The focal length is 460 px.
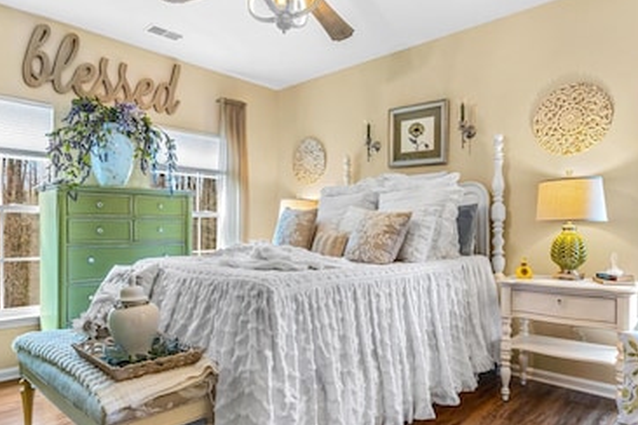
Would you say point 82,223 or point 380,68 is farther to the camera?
point 380,68

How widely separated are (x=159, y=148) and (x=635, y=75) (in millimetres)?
3671

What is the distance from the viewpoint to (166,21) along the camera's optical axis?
3.73m

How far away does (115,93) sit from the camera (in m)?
4.02

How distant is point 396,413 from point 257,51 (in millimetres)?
3269

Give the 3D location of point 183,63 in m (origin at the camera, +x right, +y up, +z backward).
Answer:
(-1.25, 1.39, -4.49)

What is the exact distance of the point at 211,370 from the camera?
72.9 inches

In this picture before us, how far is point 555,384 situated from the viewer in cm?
313

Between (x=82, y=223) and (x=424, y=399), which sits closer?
(x=424, y=399)

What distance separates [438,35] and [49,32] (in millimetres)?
3041

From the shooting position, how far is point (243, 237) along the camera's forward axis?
4.79 meters

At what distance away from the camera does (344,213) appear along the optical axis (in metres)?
3.61

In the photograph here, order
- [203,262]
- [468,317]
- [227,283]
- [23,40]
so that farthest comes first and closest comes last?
[23,40] > [468,317] > [203,262] > [227,283]

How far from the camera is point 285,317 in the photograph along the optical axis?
1.89m

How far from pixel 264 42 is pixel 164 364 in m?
3.05

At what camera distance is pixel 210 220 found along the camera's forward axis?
4737mm

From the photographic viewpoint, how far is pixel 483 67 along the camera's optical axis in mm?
3595

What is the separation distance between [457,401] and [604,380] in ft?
3.57

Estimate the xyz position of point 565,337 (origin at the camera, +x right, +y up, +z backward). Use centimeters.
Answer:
(177, -89, -313)

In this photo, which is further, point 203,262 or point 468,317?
point 468,317

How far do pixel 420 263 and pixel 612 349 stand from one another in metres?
1.38

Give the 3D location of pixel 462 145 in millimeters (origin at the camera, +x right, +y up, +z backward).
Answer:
(1196, 545, -3711)

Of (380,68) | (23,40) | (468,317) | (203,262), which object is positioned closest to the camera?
(203,262)
